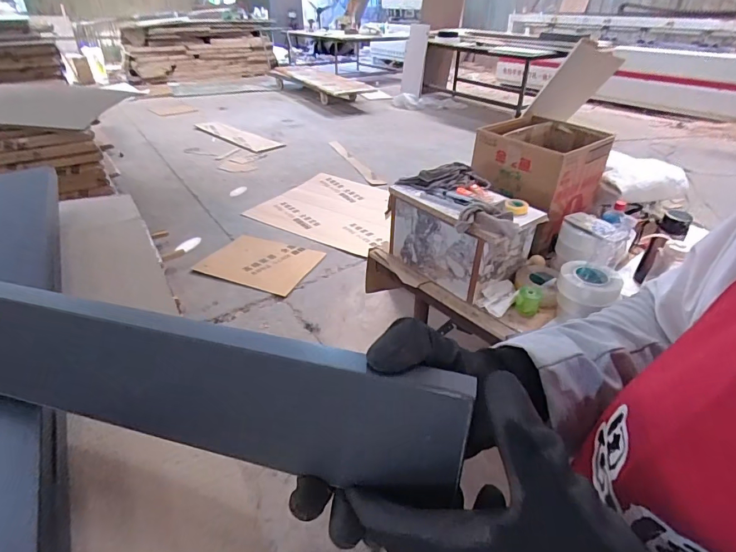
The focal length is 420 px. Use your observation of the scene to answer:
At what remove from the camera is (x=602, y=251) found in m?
1.08

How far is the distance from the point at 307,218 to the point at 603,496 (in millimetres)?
2732

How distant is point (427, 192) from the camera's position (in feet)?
4.00

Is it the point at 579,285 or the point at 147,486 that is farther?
the point at 579,285

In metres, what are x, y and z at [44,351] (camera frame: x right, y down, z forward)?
(-0.218, 0.051, 0.281)

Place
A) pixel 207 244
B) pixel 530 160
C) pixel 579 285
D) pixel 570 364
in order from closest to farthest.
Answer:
1. pixel 570 364
2. pixel 579 285
3. pixel 530 160
4. pixel 207 244

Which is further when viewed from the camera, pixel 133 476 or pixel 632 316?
pixel 632 316

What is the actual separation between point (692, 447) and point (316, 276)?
2146mm

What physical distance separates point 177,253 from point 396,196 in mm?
1536

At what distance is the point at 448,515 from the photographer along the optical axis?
0.612 feet

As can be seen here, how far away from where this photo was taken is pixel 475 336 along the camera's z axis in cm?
113.5

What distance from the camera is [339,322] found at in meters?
1.94

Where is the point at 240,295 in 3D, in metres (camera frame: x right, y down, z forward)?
(-0.635, 0.096, 2.080)

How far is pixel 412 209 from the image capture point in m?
1.21

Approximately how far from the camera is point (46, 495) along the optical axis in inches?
9.63

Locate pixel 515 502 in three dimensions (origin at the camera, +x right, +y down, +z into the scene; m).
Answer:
(0.059, 0.091, 0.168)

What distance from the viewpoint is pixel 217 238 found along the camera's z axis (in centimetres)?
251.0

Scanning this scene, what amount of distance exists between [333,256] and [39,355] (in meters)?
2.14

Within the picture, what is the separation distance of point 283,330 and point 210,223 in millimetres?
1181

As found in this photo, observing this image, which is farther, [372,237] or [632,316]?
[372,237]

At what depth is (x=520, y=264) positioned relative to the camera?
4.012ft

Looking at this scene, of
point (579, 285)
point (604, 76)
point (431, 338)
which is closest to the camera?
point (431, 338)

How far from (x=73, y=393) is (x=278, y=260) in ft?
6.94
